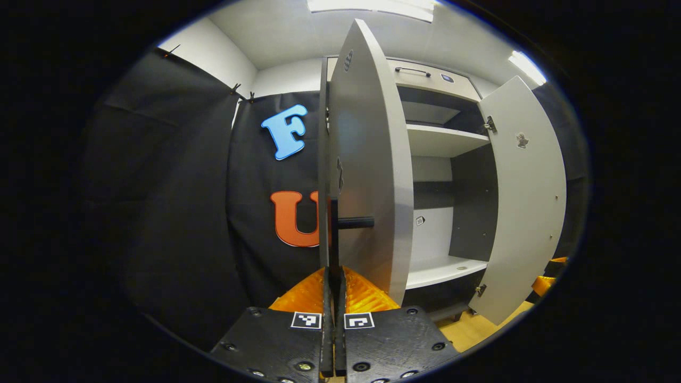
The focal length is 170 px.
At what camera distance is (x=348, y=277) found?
0.385ft

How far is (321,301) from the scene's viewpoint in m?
0.085

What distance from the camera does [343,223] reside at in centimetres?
13.2

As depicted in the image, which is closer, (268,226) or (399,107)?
(399,107)

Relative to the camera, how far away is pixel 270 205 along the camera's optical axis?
28.67 inches

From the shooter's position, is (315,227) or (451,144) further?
(315,227)

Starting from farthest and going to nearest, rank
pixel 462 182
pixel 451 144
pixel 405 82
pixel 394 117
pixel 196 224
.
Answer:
pixel 196 224 > pixel 462 182 > pixel 451 144 > pixel 405 82 > pixel 394 117

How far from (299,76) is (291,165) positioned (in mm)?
883

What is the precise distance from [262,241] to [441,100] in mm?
895

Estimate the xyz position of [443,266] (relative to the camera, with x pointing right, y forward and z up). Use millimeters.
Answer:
(278, 351, -217)

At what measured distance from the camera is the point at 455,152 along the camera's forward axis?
0.405m

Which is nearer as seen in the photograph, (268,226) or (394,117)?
(394,117)

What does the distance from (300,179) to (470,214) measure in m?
0.672

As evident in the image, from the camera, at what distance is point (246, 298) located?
687 mm

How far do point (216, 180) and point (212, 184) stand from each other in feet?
0.135

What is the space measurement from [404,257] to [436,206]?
45.5 centimetres

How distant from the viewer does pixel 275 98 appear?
782mm

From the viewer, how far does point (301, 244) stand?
706 millimetres

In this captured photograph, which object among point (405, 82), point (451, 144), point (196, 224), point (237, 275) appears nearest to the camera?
point (405, 82)

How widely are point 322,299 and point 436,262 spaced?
46.7cm

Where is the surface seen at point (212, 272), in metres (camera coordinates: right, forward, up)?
(-0.610, 0.569, -0.429)

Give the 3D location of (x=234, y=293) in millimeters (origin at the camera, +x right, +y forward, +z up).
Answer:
(-569, 649, -618)

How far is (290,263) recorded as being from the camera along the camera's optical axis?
0.705 meters
